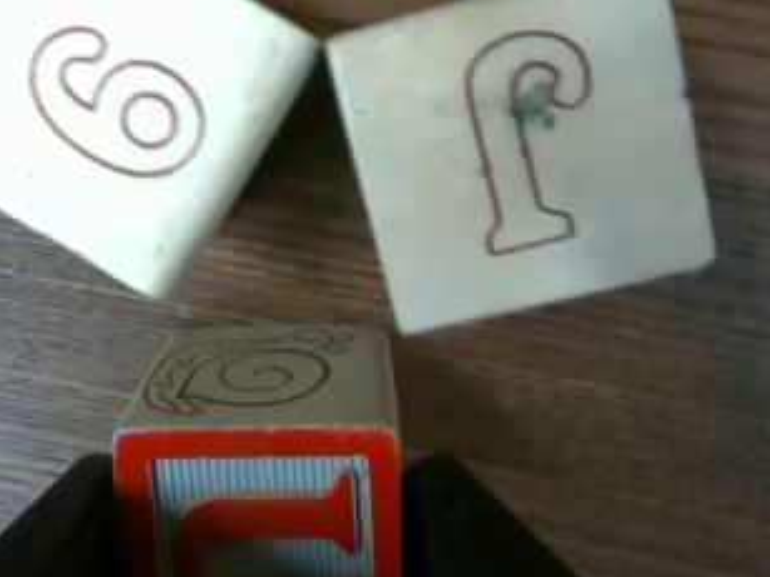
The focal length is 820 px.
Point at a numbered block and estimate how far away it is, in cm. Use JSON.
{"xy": [515, 109], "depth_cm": 7.3}
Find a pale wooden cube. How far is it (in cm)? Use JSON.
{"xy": [254, 445], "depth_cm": 8.1}
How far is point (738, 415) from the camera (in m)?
0.108
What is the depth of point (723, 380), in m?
0.107
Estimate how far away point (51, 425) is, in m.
0.119
